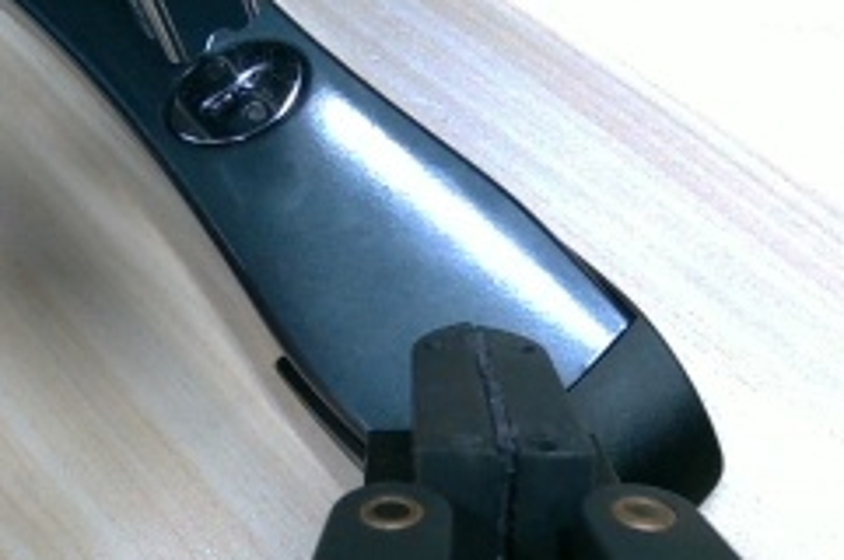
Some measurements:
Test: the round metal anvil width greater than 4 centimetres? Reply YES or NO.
NO
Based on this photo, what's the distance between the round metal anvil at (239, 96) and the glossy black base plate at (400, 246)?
roughly 4.6 centimetres
